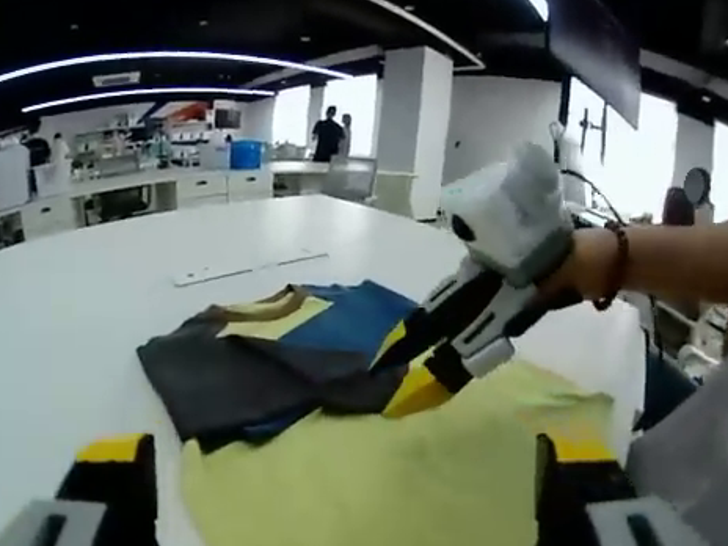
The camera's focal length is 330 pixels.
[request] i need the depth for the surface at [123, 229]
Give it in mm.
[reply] 710 mm
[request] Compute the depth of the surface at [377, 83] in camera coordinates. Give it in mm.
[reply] 5368 mm
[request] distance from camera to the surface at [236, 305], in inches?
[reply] 15.9 in
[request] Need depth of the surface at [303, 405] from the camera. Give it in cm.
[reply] 25.6 cm
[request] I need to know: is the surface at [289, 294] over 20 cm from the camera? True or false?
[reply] true
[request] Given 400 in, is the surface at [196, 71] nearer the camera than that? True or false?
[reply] true
